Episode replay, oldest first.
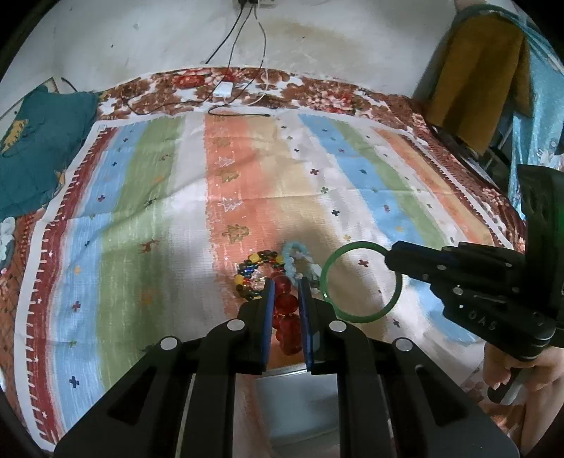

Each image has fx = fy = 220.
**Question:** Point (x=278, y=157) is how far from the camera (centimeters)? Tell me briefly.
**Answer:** From the lens, point (x=278, y=157) is about 48 cm away.

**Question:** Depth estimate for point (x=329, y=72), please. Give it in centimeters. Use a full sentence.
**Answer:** From the look of it, point (x=329, y=72) is 87 cm from the camera.

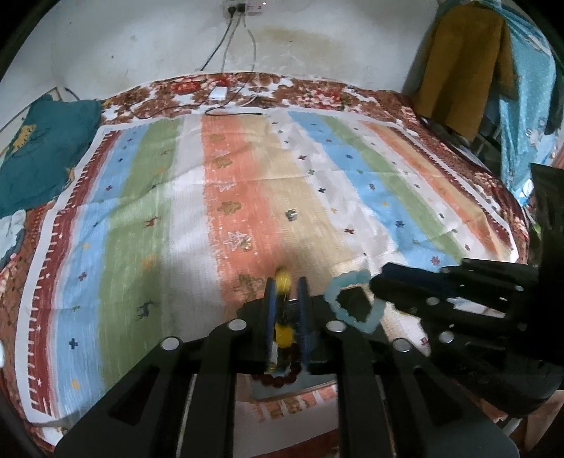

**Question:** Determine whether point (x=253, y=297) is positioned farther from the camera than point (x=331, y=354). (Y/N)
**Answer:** Y

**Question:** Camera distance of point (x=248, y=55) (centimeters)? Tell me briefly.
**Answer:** The distance from the camera to point (x=248, y=55) is 76 cm.

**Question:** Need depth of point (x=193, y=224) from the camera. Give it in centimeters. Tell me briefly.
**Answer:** Measured from the camera, point (x=193, y=224) is 33 cm away.

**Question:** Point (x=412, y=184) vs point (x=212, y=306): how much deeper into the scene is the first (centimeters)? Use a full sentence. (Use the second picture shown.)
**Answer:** The distance from the camera to point (x=412, y=184) exceeds that to point (x=212, y=306) by 29 cm.

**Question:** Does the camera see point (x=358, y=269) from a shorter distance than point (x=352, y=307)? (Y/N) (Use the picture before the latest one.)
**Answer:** N

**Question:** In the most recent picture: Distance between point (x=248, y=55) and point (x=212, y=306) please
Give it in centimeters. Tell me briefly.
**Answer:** The 3D distance between point (x=248, y=55) and point (x=212, y=306) comes to 107 cm.

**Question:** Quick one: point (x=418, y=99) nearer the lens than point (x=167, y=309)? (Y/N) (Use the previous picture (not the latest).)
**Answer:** N

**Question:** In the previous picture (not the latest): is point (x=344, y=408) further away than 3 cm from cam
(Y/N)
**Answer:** Y

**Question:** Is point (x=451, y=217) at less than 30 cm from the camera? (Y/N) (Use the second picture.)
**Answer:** N

